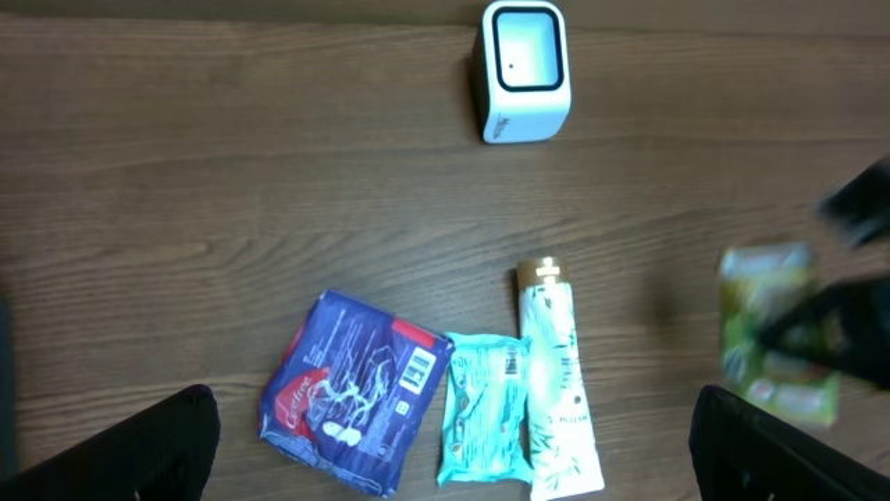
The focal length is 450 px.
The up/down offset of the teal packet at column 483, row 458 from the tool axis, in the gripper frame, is 24.9 cm down.
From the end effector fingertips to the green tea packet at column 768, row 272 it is 37.3 cm.
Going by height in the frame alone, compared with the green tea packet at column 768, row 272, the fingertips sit lower.
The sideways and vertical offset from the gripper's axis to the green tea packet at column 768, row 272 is 26.0 cm right and 10.1 cm down.
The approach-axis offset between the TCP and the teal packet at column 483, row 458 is 19.2 cm.
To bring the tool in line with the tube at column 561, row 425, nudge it right.
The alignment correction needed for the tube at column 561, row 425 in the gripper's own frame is 9.9 cm right and 23.3 cm down.
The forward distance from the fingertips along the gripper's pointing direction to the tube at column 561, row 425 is 21.3 cm.
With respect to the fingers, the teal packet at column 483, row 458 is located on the right.
